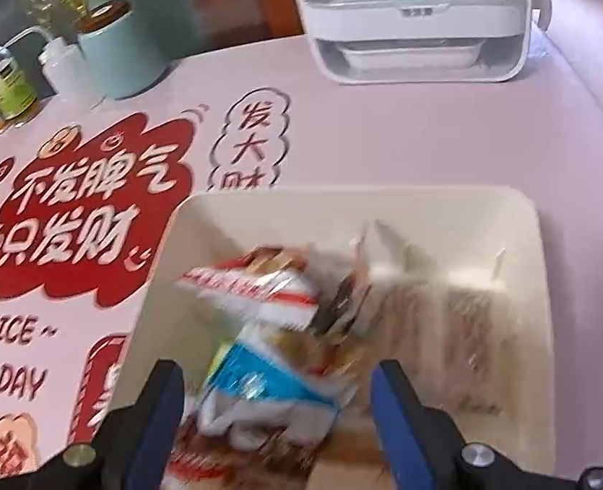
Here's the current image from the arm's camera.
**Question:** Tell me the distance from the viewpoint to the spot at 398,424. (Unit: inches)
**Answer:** 3.8 in or so.

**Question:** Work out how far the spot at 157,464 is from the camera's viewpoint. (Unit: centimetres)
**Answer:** Close to 9.0 cm.

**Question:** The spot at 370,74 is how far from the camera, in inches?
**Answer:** 19.0 in, roughly.

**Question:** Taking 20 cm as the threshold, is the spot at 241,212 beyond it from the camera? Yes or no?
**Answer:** Yes

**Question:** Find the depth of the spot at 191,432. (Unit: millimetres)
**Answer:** Roughly 224 mm from the viewpoint.

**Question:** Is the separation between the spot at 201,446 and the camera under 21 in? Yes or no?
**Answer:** Yes

